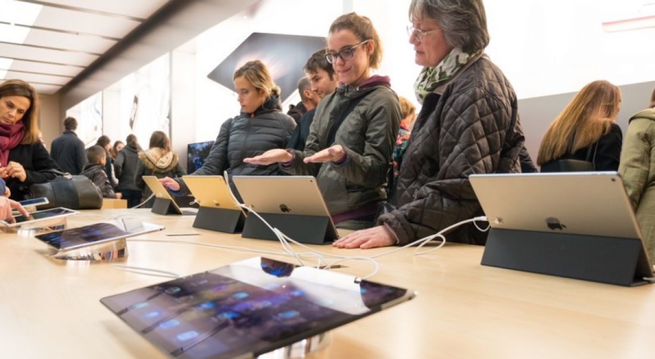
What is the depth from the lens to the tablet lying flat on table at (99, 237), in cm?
98.4
